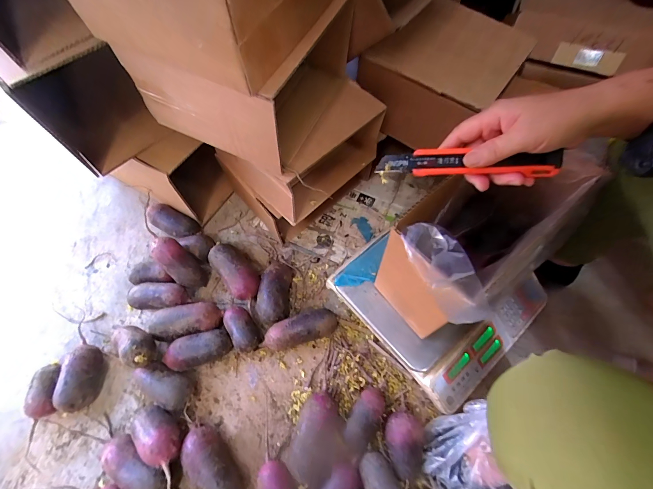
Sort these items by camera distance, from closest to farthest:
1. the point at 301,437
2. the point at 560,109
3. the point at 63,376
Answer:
the point at 560,109
the point at 301,437
the point at 63,376

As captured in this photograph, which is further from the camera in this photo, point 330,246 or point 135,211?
point 135,211

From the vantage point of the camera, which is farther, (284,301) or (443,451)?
(284,301)

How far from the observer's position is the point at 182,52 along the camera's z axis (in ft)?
1.169

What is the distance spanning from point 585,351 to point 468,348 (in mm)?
259

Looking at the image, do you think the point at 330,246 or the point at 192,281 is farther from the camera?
the point at 330,246

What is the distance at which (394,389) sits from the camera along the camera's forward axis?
56.9cm

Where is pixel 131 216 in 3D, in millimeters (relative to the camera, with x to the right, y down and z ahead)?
(-502, -72, 781)

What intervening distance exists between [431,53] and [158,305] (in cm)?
72.2

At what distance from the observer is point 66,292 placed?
69.2 cm

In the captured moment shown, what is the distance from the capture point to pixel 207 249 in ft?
2.230

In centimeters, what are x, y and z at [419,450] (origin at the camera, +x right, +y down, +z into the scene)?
(15.1, 33.5, 49.2)

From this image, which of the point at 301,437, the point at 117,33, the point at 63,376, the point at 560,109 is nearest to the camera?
the point at 560,109

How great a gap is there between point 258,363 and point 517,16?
94.7cm

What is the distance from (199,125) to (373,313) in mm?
431

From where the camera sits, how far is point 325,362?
1.940ft

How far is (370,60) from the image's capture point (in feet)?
1.836

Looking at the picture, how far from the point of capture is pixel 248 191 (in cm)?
66.3

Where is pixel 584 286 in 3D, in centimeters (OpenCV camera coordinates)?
(53.6, 8.8, 63.1)

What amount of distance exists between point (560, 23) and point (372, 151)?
0.498 meters

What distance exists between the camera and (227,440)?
54.4 cm

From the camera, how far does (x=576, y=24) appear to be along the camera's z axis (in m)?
0.655
